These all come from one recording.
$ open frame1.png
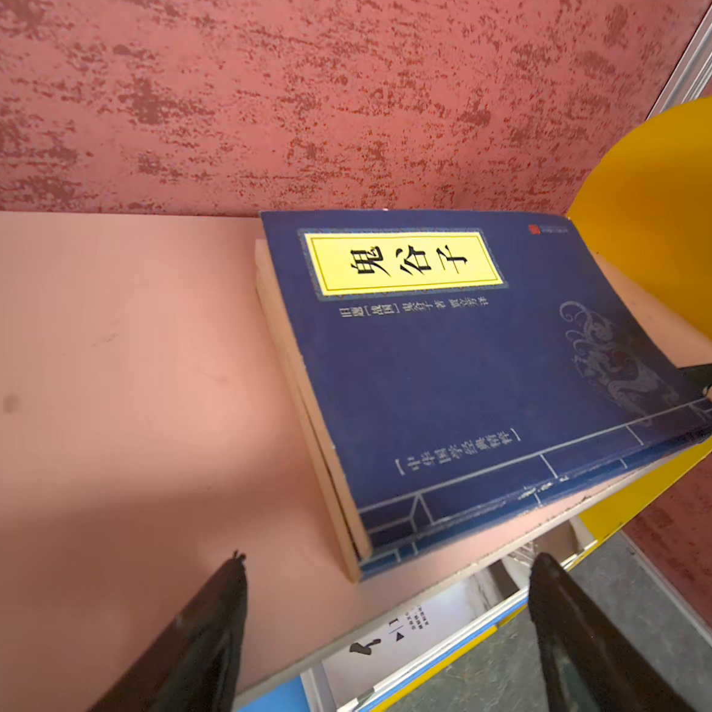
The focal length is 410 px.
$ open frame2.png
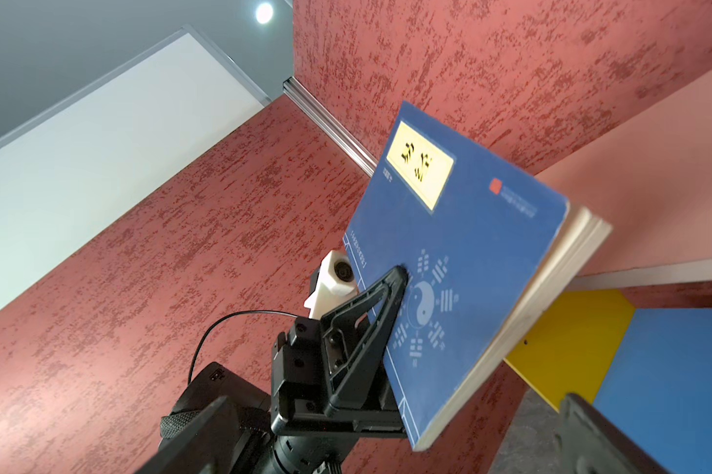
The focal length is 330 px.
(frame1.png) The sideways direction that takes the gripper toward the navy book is right.
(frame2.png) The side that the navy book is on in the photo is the right.
